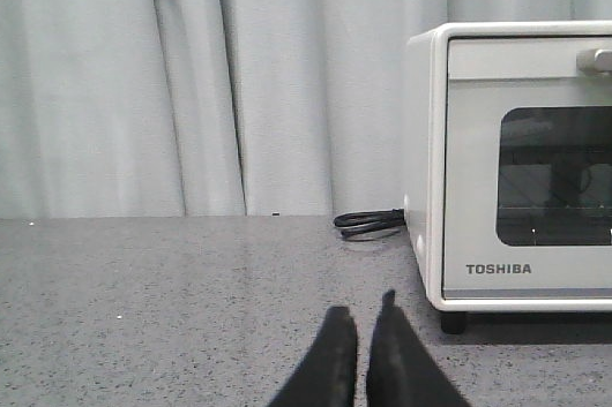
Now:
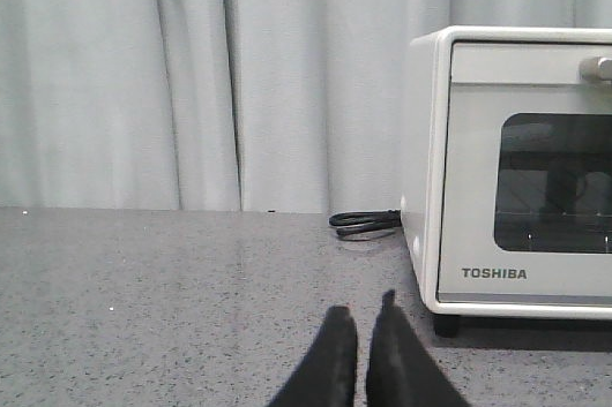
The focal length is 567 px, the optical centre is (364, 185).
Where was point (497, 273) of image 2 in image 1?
[501, 269]
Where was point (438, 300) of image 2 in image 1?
[443, 297]
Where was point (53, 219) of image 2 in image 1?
[59, 230]
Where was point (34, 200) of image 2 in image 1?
[39, 211]
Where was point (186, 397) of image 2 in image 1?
[195, 402]
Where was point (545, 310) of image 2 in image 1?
[552, 304]
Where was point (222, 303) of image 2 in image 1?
[229, 308]
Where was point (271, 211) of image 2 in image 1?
[276, 214]
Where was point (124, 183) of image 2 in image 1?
[128, 192]
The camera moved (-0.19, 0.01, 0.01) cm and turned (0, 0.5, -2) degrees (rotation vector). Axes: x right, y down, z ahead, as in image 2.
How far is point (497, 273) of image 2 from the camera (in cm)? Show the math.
Same point in image 1: (501, 269)
Lens distortion: small
With the camera's turn undone = (501, 269) rotated by (0, -0.5, 2) degrees = (493, 273)
Disparity in x = 493 − 497 = -4 px, too small to triangulate
Depth ≈ 34.9 cm
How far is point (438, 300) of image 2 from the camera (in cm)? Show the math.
Same point in image 1: (443, 297)
Lens distortion: small
With the camera's turn undone = (443, 297) rotated by (0, -0.5, 2) degrees = (434, 299)
Disparity in x = 434 − 438 = -4 px, too small to triangulate
Depth ≈ 35.3 cm
